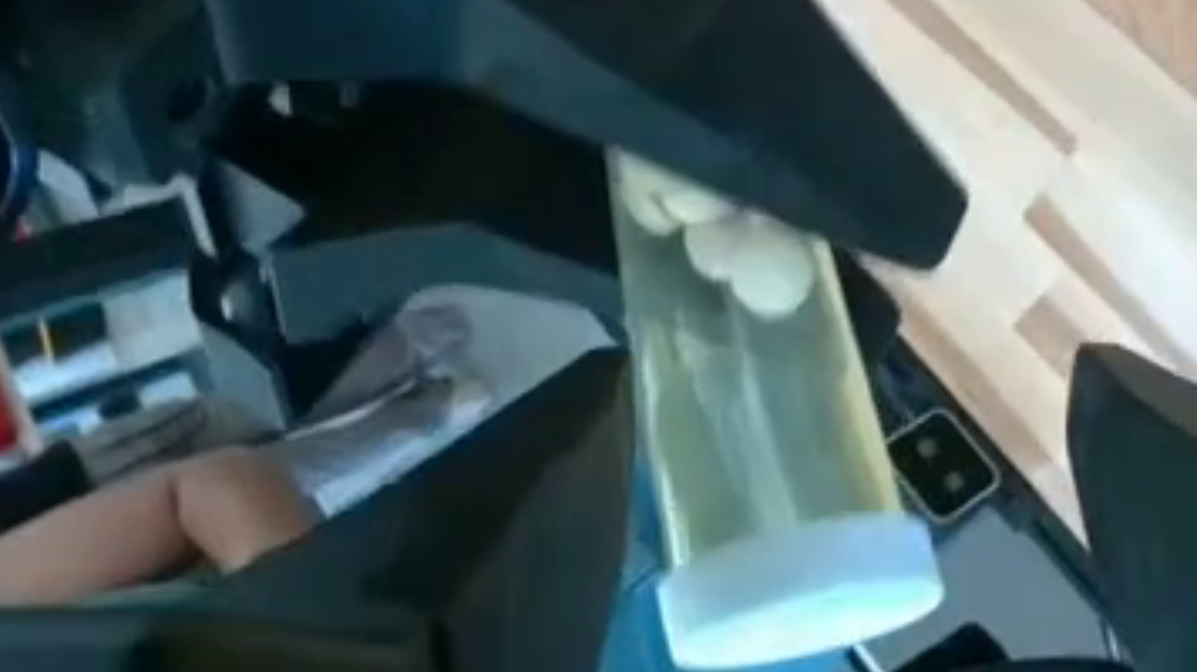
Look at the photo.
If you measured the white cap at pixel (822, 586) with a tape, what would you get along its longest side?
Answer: That's around 0.025 m.
